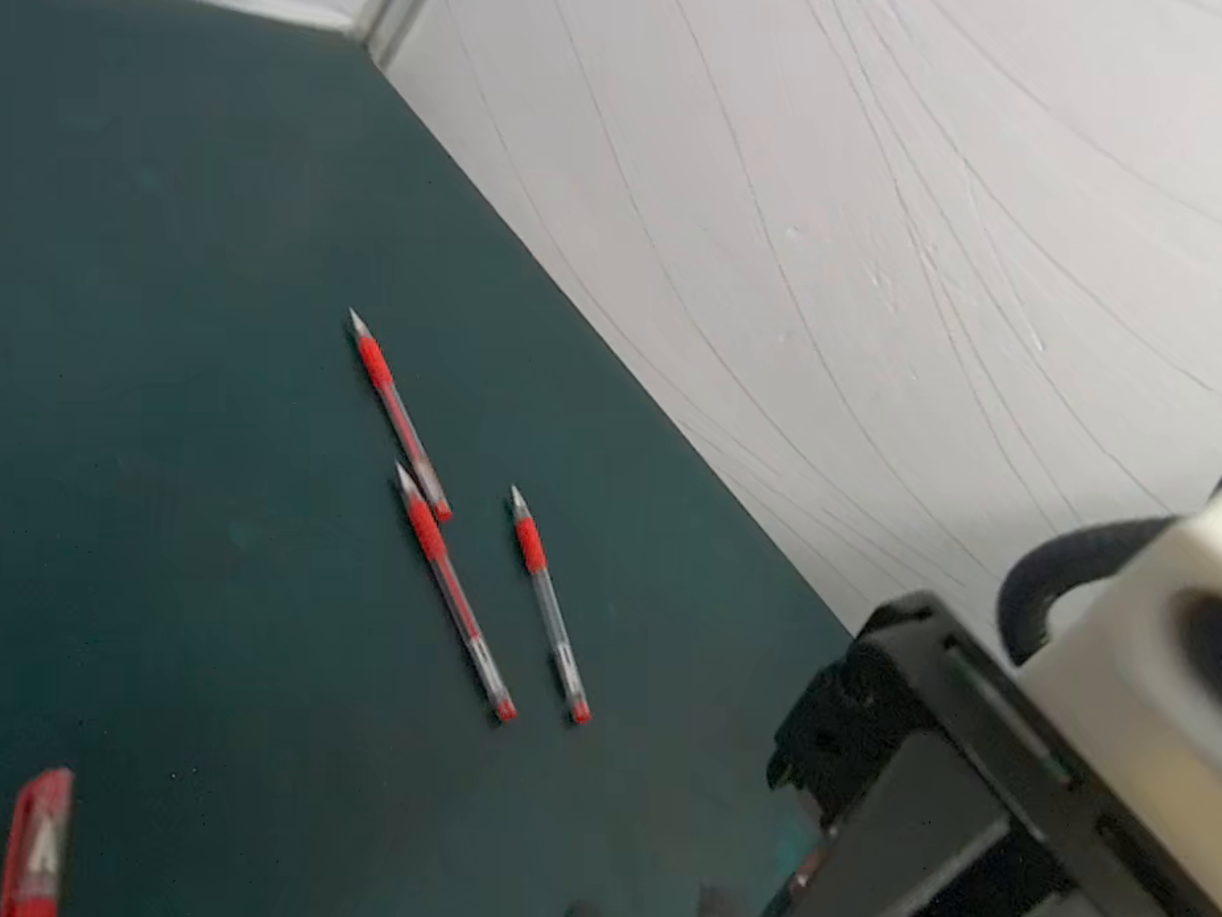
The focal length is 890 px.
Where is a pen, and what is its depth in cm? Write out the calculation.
Position in the image: (529, 537)
Endpoints: (513, 486), (583, 722)
Span in the image = sqrt((583 - 513)**2 + (722 - 486)**2) = 246 px
Physical span ~ 13.2 cm
Distance = focal length * physical span / span in the image = 890 * 13.2 / 246 = 47.8 cm
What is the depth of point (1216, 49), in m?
0.537
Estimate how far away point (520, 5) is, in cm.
74.4
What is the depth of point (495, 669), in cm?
40.5
